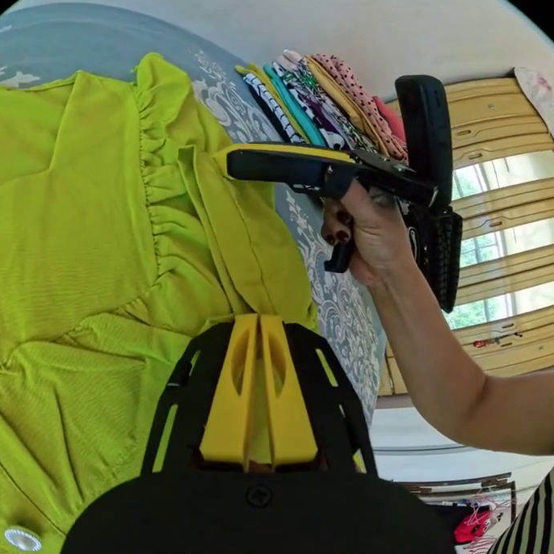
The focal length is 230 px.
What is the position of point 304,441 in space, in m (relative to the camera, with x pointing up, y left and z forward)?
(-0.049, -0.009, 0.056)

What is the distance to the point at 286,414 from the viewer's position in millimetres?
65

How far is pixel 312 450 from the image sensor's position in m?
0.053

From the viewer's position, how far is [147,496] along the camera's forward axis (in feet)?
0.103

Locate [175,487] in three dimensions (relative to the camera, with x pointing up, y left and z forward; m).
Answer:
(-0.051, 0.025, 0.036)

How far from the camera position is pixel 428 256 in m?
0.850

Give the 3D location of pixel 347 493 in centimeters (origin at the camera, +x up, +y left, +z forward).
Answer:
(-5.1, -1.9, 3.7)

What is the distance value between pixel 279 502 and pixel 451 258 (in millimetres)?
1109

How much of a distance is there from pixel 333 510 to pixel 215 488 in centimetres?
3.0

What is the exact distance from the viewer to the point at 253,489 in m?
0.038

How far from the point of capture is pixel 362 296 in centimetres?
57.4

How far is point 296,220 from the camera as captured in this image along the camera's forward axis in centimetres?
36.0

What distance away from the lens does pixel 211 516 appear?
3.0 centimetres

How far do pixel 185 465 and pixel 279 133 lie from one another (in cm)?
61.4

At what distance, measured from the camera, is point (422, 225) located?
843 millimetres

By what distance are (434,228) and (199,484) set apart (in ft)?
3.428
